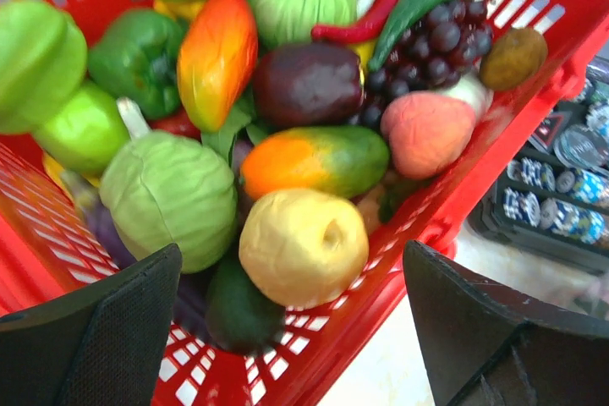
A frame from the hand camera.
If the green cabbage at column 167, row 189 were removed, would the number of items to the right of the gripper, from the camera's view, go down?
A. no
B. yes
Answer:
A
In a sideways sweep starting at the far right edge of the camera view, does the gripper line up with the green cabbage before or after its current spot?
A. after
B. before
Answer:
A
